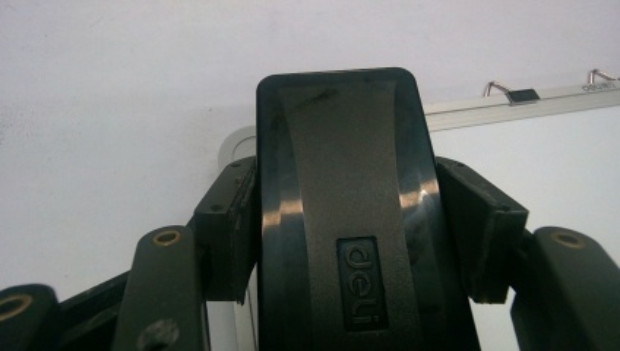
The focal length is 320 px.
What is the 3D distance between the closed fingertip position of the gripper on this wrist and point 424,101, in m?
0.11

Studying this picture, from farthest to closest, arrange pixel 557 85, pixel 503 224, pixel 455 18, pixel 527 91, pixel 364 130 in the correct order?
pixel 455 18, pixel 557 85, pixel 527 91, pixel 364 130, pixel 503 224

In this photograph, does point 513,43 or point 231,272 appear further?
point 513,43

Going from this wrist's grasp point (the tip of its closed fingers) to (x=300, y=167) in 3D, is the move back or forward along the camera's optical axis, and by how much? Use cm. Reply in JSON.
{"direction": "back", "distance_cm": 3.1}

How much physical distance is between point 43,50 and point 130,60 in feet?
0.17

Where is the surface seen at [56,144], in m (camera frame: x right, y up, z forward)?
(-0.131, 0.016, 0.162)

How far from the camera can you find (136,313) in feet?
0.15

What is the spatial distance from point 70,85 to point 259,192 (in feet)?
0.55

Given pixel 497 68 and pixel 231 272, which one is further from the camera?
pixel 497 68

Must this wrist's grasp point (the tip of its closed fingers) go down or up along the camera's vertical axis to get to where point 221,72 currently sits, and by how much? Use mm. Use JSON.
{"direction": "up", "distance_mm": 65}

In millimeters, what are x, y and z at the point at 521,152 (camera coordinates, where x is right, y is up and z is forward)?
(115, 12, 171)

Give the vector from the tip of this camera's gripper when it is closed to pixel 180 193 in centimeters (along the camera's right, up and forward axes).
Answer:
(-7.3, -0.7, 4.4)

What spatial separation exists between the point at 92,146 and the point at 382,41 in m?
0.18

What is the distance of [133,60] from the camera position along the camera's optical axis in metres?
0.19

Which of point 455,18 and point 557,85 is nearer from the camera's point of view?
point 557,85

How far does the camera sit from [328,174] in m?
0.08

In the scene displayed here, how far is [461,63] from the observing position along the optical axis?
0.21 meters

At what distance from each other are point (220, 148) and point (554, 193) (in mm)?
176

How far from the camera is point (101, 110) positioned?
174 mm

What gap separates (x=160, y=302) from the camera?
4.8cm

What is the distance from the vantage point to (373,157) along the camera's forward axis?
81mm

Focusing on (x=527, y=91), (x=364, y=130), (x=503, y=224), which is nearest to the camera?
(x=503, y=224)

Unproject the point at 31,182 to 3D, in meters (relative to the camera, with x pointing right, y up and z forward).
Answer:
(-0.135, -0.003, 0.153)

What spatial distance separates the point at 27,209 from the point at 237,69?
128mm

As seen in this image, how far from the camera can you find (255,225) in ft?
0.26

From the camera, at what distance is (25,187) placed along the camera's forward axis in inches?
5.94
